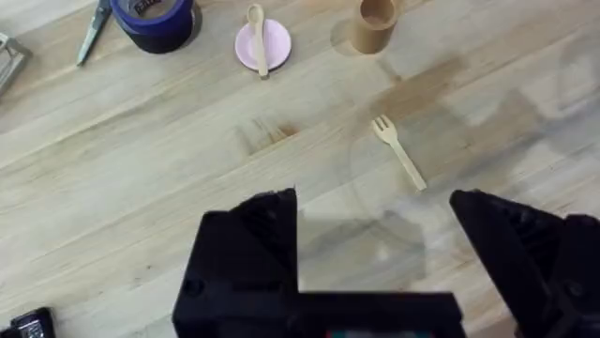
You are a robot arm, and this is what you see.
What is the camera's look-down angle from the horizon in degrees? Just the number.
78
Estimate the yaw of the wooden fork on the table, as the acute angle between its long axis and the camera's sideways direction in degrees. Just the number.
65
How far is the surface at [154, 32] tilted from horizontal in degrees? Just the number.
89
